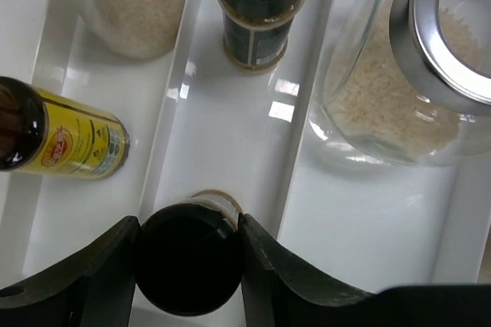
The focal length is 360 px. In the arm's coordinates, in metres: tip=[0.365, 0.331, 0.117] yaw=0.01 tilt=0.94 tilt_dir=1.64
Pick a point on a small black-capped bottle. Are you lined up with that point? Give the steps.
Small black-capped bottle: at (186, 260)
Spot straight below the gripper: (189, 222)
Offset right in the picture ≈ 0.002 m
Offset up in the picture ≈ -0.012 m
Picture right, in the arm's axes = (cos(yaw), sin(yaw)) = (cos(0.01), sin(0.01)) = (1.000, 0.010)
Picture up, in the arm's axes = (-sin(yaw), cos(yaw)) = (-0.010, 1.000)
Move = offset right · picture right + offset up · picture up = 0.002 · (1.000, 0.010) + (-0.012) · (-0.010, 1.000) = (0.002, -0.012) m
New position = tip + move = (0.365, 0.331) + (0.002, -0.012) = (0.367, 0.319) m
Distance to move = √(0.002² + (-0.012)²) = 0.012 m
Lined up (within 0.02 m)? 0.012 < 0.02, so yes
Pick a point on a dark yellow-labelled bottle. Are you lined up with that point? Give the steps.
Dark yellow-labelled bottle: at (46, 142)
Spot straight below the gripper: (189, 222)
Offset right in the picture ≈ -0.054 m
Offset up in the picture ≈ 0.033 m
Picture right, in the arm's axes = (cos(yaw), sin(yaw)) = (cos(0.01), sin(0.01)) = (1.000, 0.010)
Picture up, in the arm's axes = (-sin(yaw), cos(yaw)) = (-0.010, 1.000)
Move = offset right · picture right + offset up · picture up = -0.054 · (1.000, 0.010) + 0.033 · (-0.010, 1.000) = (-0.054, 0.032) m
New position = tip + move = (0.365, 0.331) + (-0.054, 0.032) = (0.311, 0.363) m
Distance to move = √((-0.054)² + 0.032²) = 0.063 m
Lined up (within 0.02 m)? 0.063 ≥ 0.02, so no
